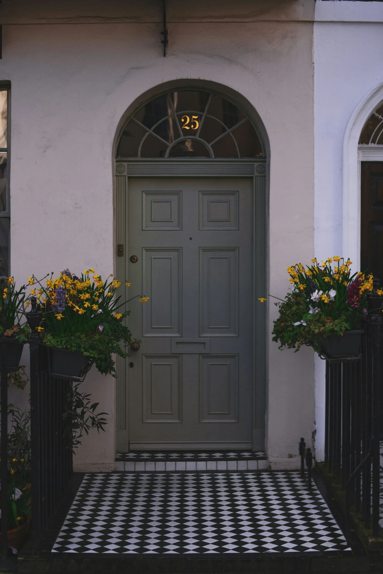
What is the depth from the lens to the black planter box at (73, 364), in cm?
354.3
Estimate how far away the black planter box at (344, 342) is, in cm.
354.7
